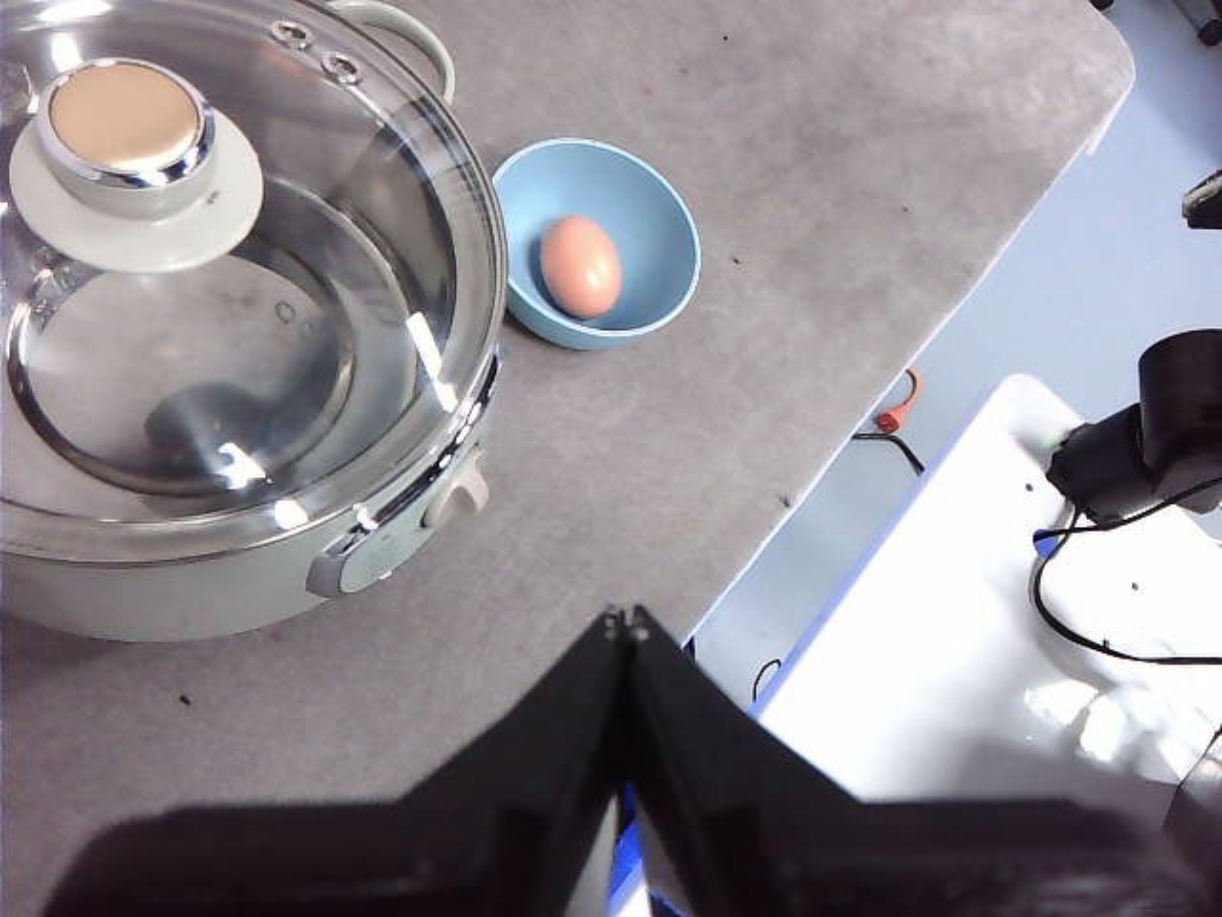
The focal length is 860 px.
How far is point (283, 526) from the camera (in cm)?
28.0
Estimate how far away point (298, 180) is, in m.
0.39
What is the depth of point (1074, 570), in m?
0.54
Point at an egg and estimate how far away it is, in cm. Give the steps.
Position in the image: (583, 266)
Edge pixels: (564, 216), (597, 316)
Size in the image = sqrt((597 - 564)**2 + (316 - 216)**2) = 105 px
True size ~ 5.8 cm
Depth = focal length * true size / size in the image = 860 * 5.8 / 105 = 47.5 cm
